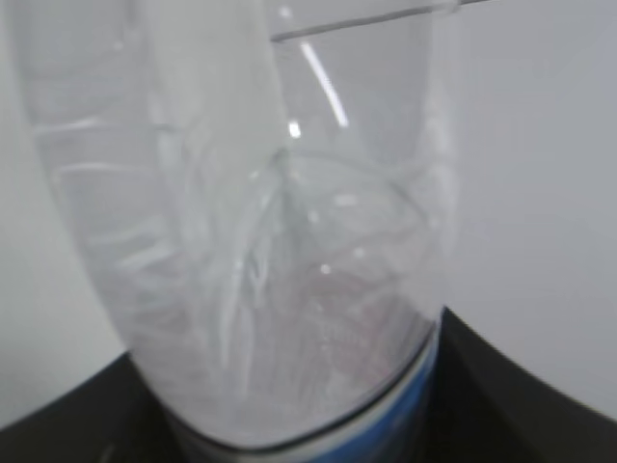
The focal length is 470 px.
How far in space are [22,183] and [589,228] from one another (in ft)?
0.998

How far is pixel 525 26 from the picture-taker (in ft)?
0.871

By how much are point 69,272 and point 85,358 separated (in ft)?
0.160

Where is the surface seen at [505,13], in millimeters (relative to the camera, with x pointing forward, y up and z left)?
(267, 112, -109)

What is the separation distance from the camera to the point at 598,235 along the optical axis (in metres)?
0.261

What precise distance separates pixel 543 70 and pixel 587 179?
0.212ft

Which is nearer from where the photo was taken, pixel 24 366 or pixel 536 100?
pixel 24 366

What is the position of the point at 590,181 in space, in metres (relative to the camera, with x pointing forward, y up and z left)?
(0.260, 0.017, -0.153)

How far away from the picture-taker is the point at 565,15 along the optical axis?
0.263 meters

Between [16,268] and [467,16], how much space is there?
0.275 meters

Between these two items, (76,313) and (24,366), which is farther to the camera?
(76,313)

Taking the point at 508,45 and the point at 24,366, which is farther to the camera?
the point at 508,45

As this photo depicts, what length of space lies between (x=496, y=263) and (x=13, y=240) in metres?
0.254

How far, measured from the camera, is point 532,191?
26.4 centimetres

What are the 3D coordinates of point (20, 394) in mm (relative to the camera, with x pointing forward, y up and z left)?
(223, -85, 136)

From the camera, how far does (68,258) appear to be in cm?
27.1

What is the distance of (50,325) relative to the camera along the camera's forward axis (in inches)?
9.83

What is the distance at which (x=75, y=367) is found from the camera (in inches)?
10.22

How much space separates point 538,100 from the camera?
0.866ft

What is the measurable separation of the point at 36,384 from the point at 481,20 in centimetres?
30.3

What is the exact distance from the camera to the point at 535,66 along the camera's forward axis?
26.4 cm
